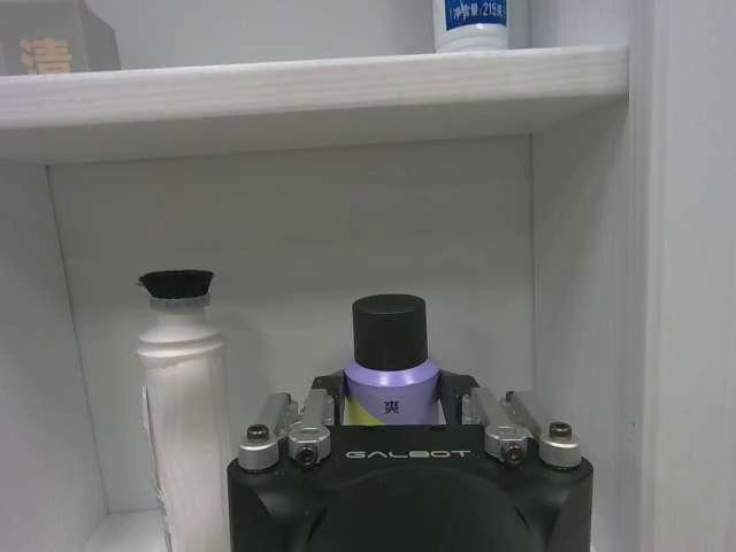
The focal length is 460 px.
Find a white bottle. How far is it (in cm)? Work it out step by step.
Pixel: (185, 408)
Opposite edges: (144, 415), (225, 409)
Span in the image = sqrt((225 - 144)^2 + (415 - 409)^2) = 81 px
Real span ≈ 3.6 cm
Depth = focal length * real span / span in the image = 460 * 3.6 / 81 = 20.4 cm
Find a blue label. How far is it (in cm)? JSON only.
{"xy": [468, 16], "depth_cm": 20.0}
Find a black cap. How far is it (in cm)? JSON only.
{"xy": [389, 322], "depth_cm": 20.3}
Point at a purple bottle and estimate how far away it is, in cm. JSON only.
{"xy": [392, 374], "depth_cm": 20.6}
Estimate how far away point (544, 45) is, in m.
0.226
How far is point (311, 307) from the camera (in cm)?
26.7
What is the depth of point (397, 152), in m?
0.255
